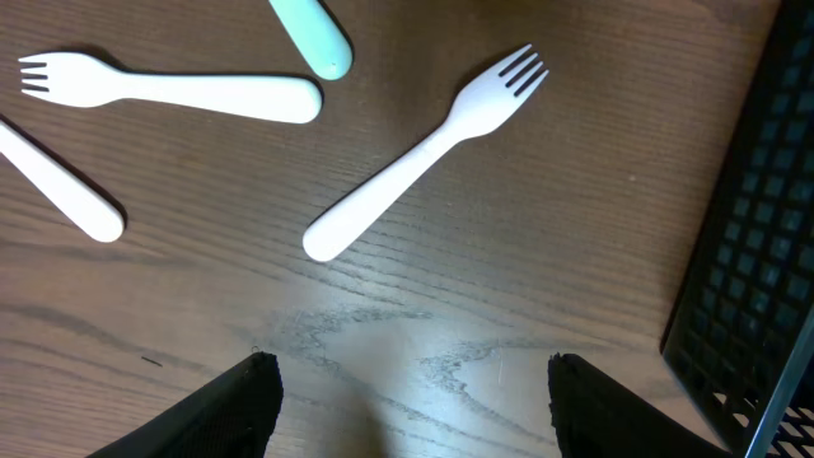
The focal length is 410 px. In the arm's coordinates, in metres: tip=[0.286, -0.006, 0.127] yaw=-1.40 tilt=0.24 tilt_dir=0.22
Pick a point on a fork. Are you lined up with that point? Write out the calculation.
Fork: at (496, 93)
Where the gripper would land: (411, 236)
Gap right in the image ≈ 0.042 m
Gap up in the image ≈ 0.076 m
Image right, in the arm's axes = (cos(yaw), sin(yaw)) = (cos(-1.40), sin(-1.40)) = (0.170, -0.985)
Image up, in the arm's axes = (-sin(yaw), cos(yaw)) = (0.985, 0.170)
Move = gap right * image right + gap up * image up = 0.042 * (0.170, -0.985) + 0.076 * (0.985, 0.170) = (0.082, -0.028) m
Goal = tip + move = (0.286, -0.006) + (0.082, -0.028) = (0.368, -0.034) m
Length of the move = sqrt(0.082^2 + (-0.028)^2) = 0.087 m
Lined up (within 0.02 m)? 0.087 >= 0.02, so no
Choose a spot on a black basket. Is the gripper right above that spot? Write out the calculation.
Black basket: at (739, 337)
Where the gripper would land: (411, 236)
Gap right in the image ≈ 0.149 m
Gap up in the image ≈ -0.032 m
Image right, in the arm's axes = (cos(yaw), sin(yaw)) = (cos(-1.40), sin(-1.40)) = (0.170, -0.985)
Image up, in the arm's axes = (-sin(yaw), cos(yaw)) = (0.985, 0.170)
Move = gap right * image right + gap up * image up = 0.149 * (0.170, -0.985) + (-0.032) * (0.985, 0.170) = (-0.006, -0.152) m
Goal = tip + move = (0.286, -0.006) + (-0.006, -0.152) = (0.280, -0.158) m
Length of the move = sqrt((-0.006)^2 + (-0.152)^2) = 0.152 m
Lined up (within 0.02 m)? 0.152 >= 0.02, so no
